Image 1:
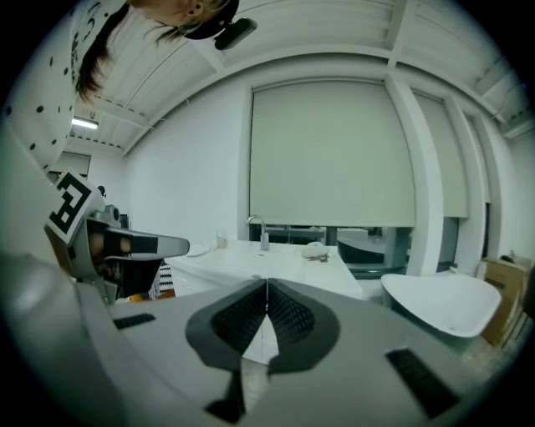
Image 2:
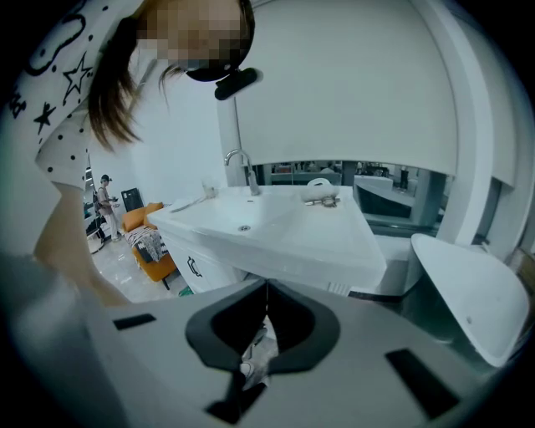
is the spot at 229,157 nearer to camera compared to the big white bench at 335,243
Nope.
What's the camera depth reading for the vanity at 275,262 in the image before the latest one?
About 75.2 cm.
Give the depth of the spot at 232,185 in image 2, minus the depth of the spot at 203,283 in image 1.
35.2 cm.
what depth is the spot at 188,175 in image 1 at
About 120.1 cm.
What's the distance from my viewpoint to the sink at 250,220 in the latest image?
About 61.2 cm.
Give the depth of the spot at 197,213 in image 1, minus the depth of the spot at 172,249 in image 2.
52.4 cm.
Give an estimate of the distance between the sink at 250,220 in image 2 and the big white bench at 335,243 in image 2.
About 43.1 cm.
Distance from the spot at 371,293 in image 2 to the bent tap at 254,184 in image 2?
About 102.8 cm.
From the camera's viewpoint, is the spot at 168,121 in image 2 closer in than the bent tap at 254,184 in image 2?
Nope.
